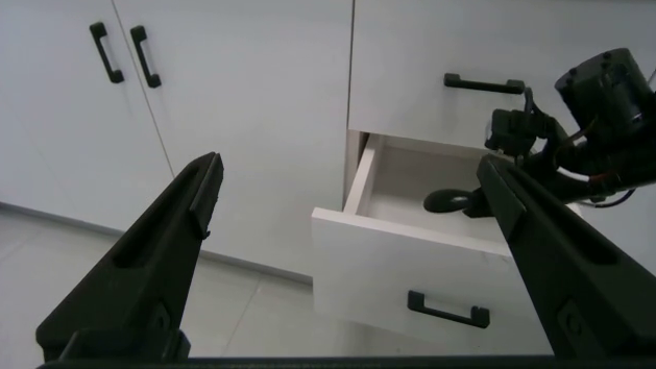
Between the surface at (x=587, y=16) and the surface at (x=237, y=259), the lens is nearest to the surface at (x=587, y=16).
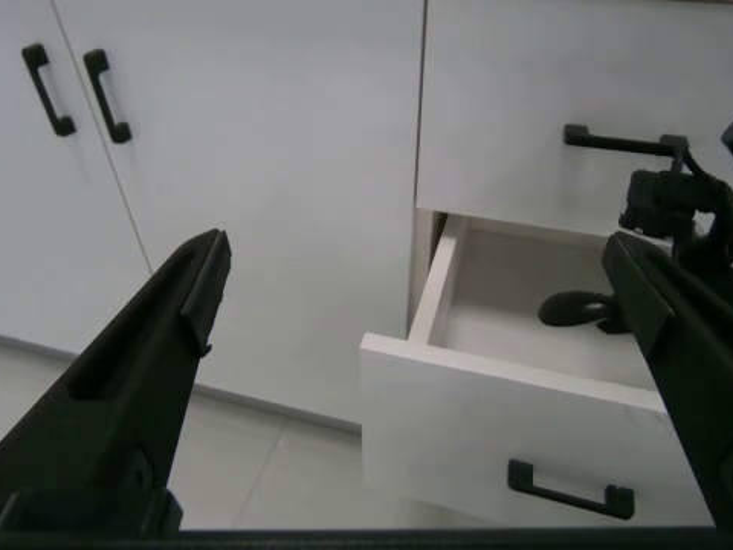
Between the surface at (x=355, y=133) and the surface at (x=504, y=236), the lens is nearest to the surface at (x=355, y=133).
